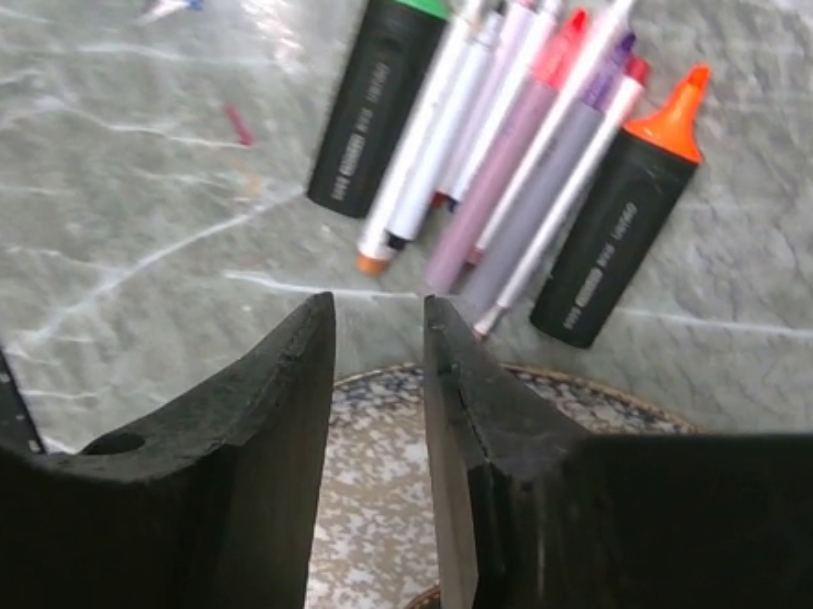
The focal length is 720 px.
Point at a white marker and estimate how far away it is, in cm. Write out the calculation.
Pixel: (413, 204)
Edges: (395, 248), (504, 1)
Apparent span = √((504 − 395)² + (248 − 1)²) = 270 px
Physical span ≈ 8.7 cm
Depth = focal length × physical span / apparent span = 720 × 8.7 / 270 = 23.2 cm
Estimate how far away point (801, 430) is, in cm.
25.2
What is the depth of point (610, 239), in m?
0.234
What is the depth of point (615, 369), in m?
0.258
